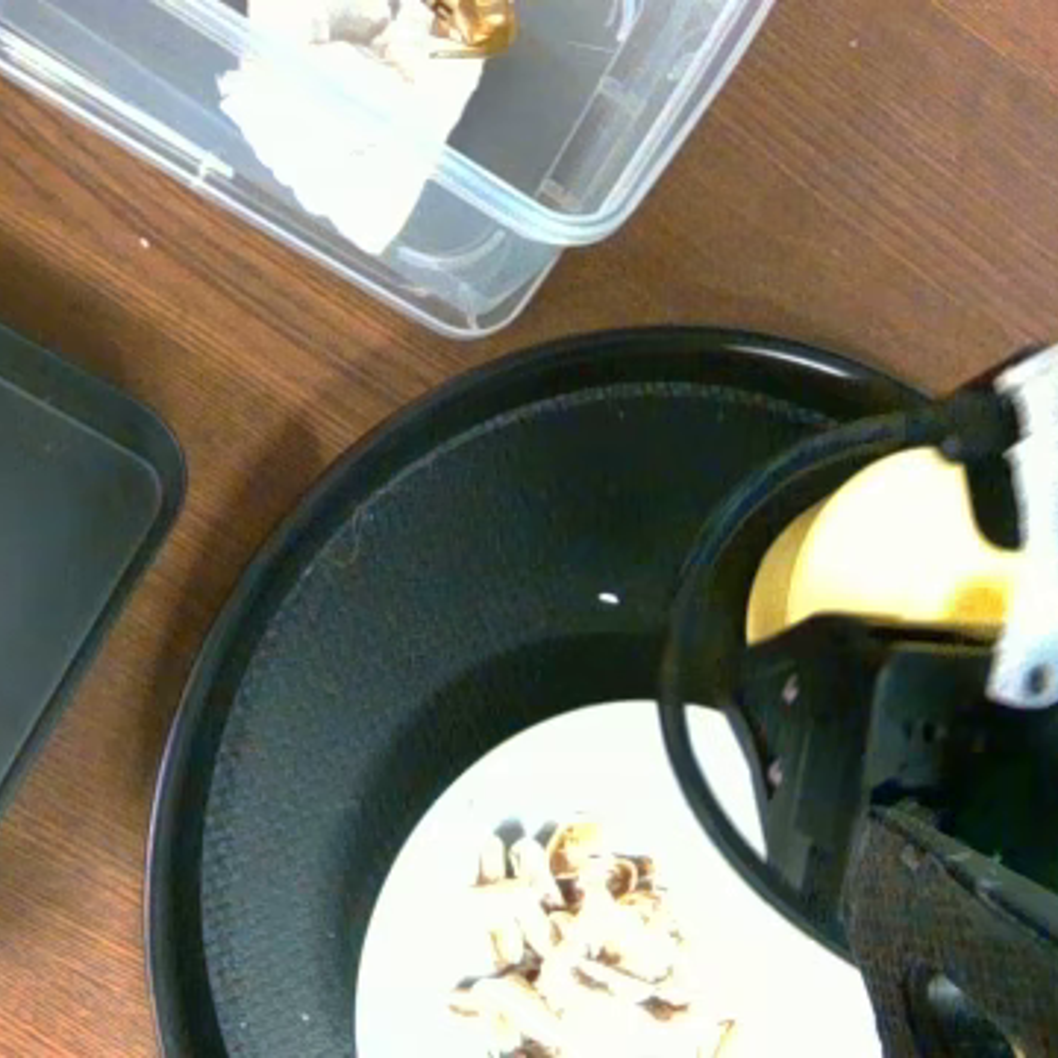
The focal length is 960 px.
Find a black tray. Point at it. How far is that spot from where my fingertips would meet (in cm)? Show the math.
Where the fingertips would meet: at (383, 870), depth: about 9.5 cm
Black tray: at (445, 606), depth: about 32.2 cm
Ahead = object depth - fingertip depth = 32.2 - 9.5 = 22.7 cm
Right of the fingertips: about 1.9 cm
Down from the fingertips: about -0.9 cm
Distance = sqrt(ahead^2 + right^2 + down^2) = sqrt(22.7^2 + 1.9^2 + (-0.9)^2) = 22.8 cm
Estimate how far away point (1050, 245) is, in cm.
37.9
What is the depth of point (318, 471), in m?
0.323
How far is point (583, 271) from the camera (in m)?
0.345
